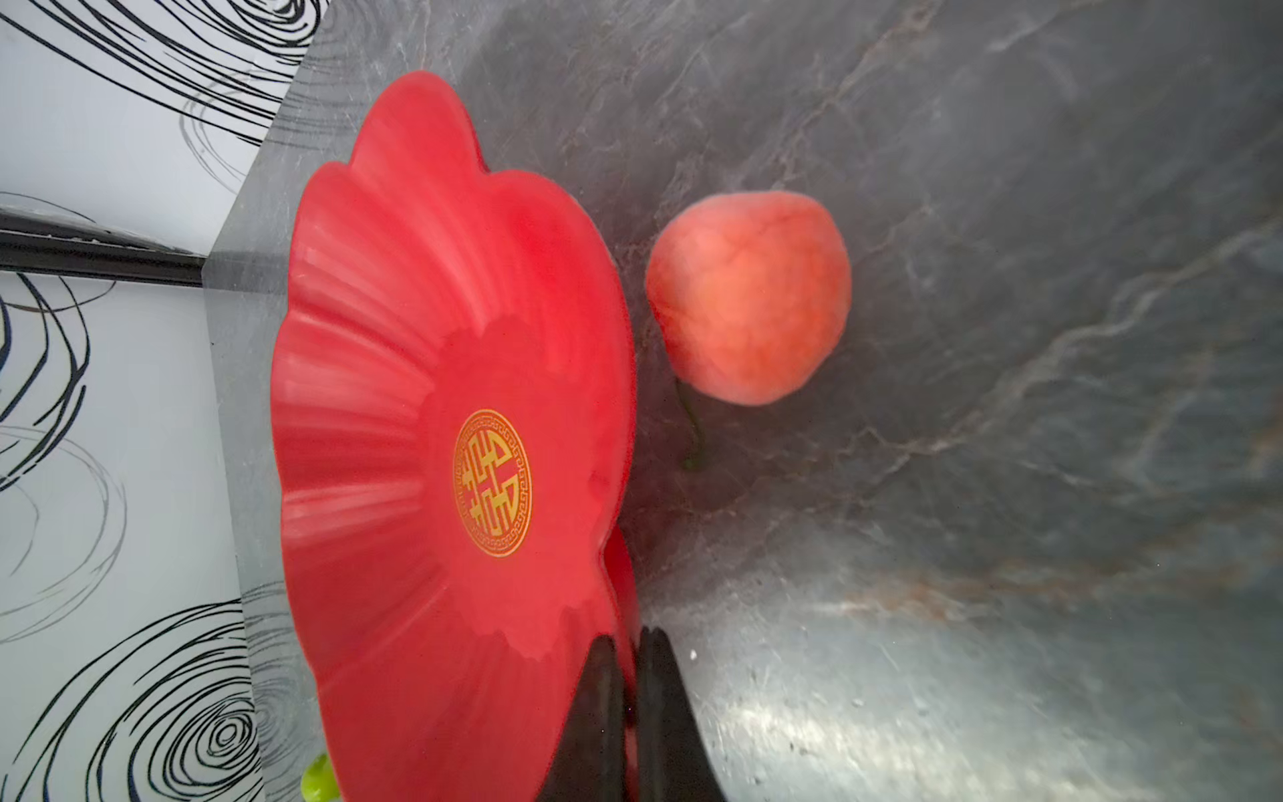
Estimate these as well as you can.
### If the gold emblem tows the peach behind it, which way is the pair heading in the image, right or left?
Left.

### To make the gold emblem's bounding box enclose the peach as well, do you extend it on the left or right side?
Right.

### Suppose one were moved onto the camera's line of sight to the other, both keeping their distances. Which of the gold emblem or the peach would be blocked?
The gold emblem.

